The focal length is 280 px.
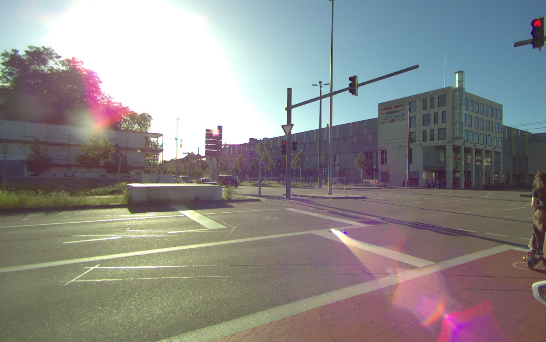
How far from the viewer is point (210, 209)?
33.8 feet

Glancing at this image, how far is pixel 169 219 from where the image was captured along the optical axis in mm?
7897

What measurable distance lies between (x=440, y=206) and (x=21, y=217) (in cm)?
1592

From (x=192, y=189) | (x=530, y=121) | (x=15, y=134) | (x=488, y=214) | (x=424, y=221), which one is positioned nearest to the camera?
(x=424, y=221)

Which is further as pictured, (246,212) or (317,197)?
(317,197)

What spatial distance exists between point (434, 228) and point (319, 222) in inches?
124

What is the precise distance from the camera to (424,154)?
64091 mm

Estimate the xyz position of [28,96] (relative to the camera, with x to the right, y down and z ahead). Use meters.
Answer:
(-39.88, -11.89, 45.21)

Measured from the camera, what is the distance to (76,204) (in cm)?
1036

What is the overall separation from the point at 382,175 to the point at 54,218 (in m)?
73.2

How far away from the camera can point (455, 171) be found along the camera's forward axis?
72747 mm

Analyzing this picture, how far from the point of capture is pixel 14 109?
49567 millimetres

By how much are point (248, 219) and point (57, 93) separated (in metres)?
52.1

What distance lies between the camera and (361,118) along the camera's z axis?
7827 cm

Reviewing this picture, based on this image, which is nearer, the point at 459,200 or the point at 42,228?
the point at 42,228

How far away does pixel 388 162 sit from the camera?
2804 inches

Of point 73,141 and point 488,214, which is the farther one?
point 73,141

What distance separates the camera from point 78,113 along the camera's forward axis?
52.7 m

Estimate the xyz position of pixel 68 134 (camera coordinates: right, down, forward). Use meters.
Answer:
(-29.82, -5.35, 40.33)

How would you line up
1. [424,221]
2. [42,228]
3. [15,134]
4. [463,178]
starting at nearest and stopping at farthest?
1. [42,228]
2. [424,221]
3. [15,134]
4. [463,178]

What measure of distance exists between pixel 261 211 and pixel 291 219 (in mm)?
1756

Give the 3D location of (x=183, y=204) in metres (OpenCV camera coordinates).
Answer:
(-3.81, 1.24, 11.61)

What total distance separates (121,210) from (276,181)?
4020 centimetres
